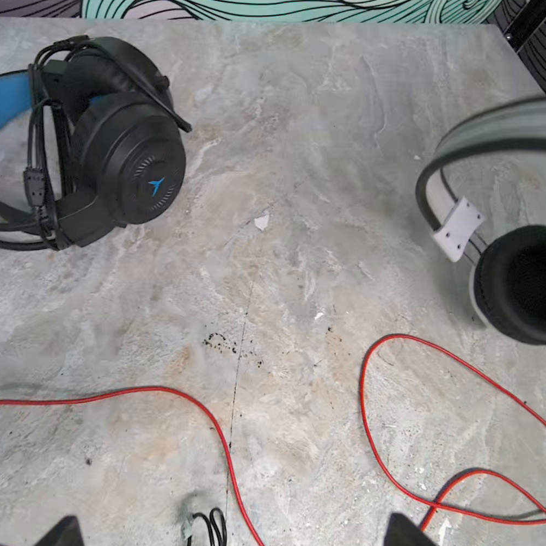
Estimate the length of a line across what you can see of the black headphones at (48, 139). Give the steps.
Real size ≈ 17.2 cm
Opposite edges: (15, 71), (96, 239)
Size in the image = √((96 − 15)² + (239 − 71)²) = 187 px
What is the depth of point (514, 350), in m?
0.398
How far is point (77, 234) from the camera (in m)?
0.313
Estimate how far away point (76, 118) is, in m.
0.345
